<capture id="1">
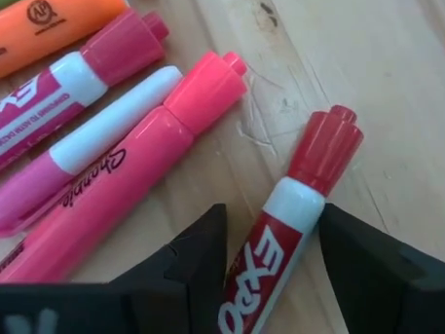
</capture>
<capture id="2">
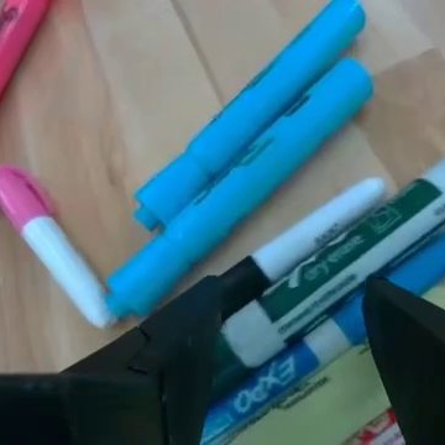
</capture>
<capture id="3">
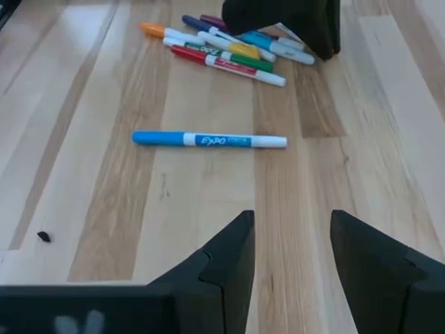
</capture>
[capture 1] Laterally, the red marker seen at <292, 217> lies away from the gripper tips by 0.5 cm right.
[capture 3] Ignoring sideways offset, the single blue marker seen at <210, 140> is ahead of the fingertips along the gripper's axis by 15.6 cm.
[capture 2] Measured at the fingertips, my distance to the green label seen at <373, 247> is 2.9 cm.
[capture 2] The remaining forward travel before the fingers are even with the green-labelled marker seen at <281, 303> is 0.6 cm.
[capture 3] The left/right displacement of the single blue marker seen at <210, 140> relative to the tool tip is 5.8 cm left.
